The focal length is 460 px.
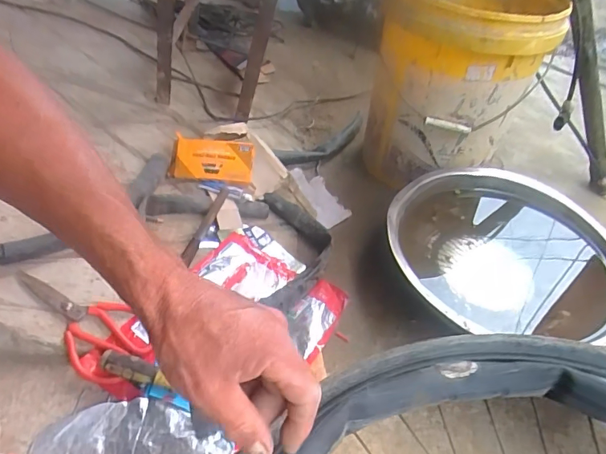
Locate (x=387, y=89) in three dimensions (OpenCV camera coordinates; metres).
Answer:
(0.155, -0.253, 0.840)

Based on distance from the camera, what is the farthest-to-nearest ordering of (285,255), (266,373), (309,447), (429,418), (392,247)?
(285,255)
(392,247)
(429,418)
(309,447)
(266,373)

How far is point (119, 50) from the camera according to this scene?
1.120 m

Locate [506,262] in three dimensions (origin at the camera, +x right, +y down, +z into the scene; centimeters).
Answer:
(35.9, 6.3, 81.3)

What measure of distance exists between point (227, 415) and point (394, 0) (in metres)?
0.757

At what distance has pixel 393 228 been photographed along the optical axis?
0.743 meters

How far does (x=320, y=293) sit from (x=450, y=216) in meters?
0.313

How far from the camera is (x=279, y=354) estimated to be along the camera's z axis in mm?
289

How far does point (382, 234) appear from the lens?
83.9cm

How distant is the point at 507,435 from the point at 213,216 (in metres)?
0.532

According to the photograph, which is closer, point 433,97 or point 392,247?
point 392,247

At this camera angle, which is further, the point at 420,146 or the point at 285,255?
the point at 420,146

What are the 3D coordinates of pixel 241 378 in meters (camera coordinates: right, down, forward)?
(-0.039, 0.096, 0.293)

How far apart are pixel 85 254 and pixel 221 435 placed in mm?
325

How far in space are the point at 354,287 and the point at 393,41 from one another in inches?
16.42

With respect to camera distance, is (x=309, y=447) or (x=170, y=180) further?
(x=170, y=180)

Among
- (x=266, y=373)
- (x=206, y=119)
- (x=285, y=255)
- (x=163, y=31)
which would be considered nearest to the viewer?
(x=266, y=373)

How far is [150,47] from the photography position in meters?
1.139

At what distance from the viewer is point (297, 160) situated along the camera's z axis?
3.214 feet

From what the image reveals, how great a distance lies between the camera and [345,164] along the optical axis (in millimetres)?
1007

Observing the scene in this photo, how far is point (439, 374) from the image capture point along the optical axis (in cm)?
38.8

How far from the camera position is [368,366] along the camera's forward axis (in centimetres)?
40.9

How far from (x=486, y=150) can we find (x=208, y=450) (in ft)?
2.321
